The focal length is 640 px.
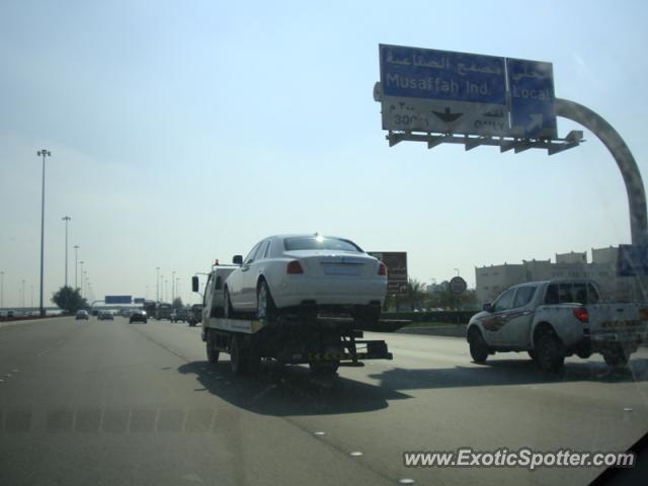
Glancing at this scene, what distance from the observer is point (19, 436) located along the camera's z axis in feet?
24.9

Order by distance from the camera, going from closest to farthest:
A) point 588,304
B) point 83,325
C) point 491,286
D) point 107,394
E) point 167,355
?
point 107,394 < point 588,304 < point 167,355 < point 83,325 < point 491,286

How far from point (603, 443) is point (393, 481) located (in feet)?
7.97

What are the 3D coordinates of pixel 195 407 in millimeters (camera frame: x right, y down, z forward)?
(-1872, 2405, 9359)

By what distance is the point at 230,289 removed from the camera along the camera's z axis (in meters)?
14.5

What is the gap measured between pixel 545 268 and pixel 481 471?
55.5 m

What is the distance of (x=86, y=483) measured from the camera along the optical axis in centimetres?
564

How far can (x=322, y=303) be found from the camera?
1054 cm

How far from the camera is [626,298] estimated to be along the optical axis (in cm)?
1686

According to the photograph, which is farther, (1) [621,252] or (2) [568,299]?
(1) [621,252]

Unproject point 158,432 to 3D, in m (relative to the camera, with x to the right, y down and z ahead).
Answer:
(-2.00, 2.29, 7.72)

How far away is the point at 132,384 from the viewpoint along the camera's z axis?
12023 mm

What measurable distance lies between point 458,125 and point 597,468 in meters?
15.3

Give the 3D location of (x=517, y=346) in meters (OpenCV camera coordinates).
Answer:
(4.22, 2.26, 13.93)

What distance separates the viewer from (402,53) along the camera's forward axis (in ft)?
64.2

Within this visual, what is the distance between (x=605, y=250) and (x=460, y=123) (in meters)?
14.3

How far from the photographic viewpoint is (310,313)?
10.8 meters

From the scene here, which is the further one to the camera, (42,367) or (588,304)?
(42,367)

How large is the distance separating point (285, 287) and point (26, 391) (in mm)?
4897

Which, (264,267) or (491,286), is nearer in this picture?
(264,267)

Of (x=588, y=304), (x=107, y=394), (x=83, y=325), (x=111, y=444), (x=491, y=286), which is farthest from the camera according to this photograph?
(x=491, y=286)

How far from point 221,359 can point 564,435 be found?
41.1ft

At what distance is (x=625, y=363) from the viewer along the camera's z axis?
44.7ft
